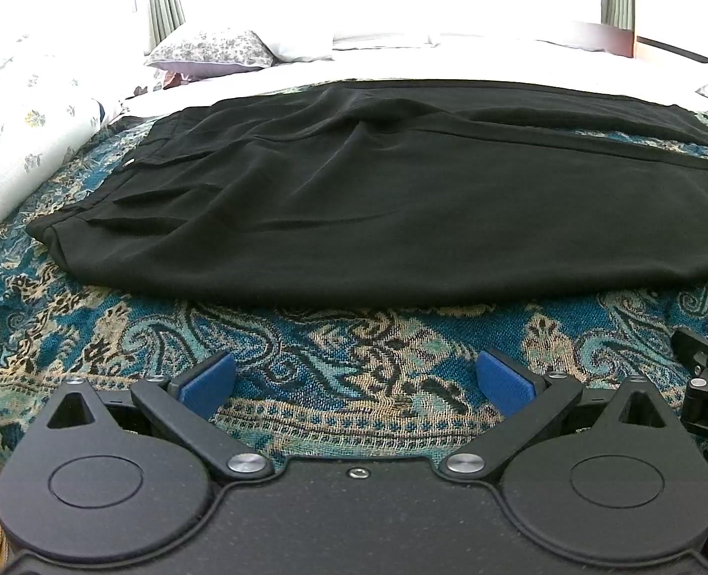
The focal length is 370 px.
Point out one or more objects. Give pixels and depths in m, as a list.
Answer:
- blue paisley blanket [361, 350]: 0.157 m

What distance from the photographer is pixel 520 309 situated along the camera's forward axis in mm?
164

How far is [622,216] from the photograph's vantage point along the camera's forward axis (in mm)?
207

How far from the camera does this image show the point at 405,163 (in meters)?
0.278

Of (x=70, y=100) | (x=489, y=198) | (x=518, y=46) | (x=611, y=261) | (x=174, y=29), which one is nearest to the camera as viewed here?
(x=611, y=261)

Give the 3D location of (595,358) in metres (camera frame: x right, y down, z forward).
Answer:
(0.105, 0.033, 0.136)

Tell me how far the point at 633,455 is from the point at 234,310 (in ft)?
0.568

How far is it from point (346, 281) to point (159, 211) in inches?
7.30

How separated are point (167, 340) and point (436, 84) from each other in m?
0.487

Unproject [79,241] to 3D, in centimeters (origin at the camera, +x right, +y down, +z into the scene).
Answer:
(-22.5, -3.3, 24.2)

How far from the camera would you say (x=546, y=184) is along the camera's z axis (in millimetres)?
244

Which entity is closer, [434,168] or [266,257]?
[266,257]

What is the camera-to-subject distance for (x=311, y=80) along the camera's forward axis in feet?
2.152

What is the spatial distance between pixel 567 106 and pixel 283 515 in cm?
52.1

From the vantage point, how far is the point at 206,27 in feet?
2.953

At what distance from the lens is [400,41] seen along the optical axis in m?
1.095

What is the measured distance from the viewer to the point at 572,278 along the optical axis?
16.3 centimetres

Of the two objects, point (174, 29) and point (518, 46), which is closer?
point (518, 46)
